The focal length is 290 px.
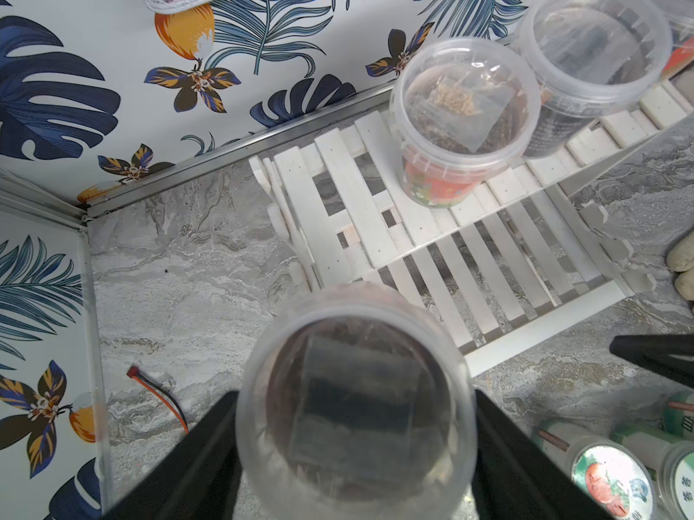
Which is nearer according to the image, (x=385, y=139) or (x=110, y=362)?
(x=385, y=139)

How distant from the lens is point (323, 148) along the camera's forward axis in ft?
0.685

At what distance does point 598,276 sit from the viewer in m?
0.308

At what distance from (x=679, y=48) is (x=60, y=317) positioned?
737 mm

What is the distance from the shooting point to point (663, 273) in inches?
16.76

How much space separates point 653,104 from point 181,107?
1.836 feet

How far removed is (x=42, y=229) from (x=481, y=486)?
2.241 feet

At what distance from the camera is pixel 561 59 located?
14.0 cm

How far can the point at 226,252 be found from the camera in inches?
19.47

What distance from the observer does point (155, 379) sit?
460mm

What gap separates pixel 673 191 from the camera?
0.449 metres

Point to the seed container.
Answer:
(352,355)

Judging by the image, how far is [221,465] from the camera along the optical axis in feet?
0.261

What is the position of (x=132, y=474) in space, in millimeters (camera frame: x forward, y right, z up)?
(435, -302, -282)

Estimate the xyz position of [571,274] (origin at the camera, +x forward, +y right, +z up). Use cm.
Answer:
(31.7, 25.0, -1.5)

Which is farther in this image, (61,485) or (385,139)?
(61,485)

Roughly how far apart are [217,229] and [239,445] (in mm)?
477

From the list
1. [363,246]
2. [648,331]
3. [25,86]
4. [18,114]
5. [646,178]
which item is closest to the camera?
[363,246]
